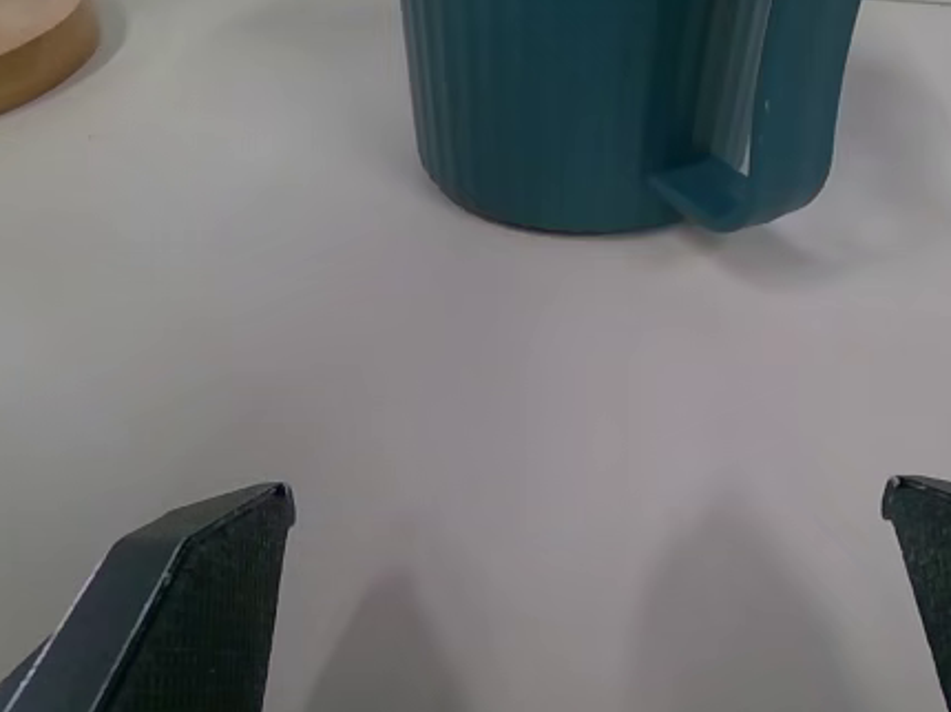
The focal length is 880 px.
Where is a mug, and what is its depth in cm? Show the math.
Pixel: (604, 80)
Endpoints: (410, 88), (841, 88)
Apparent size = 841 − 410 = 431 px
Real size ≈ 8.9 cm
Distance from the camera = focal length × real size / apparent size = 880 × 8.9 / 431 = 18.2 cm
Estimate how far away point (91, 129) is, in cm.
24.4
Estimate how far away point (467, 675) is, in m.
0.12
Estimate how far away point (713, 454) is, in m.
0.15
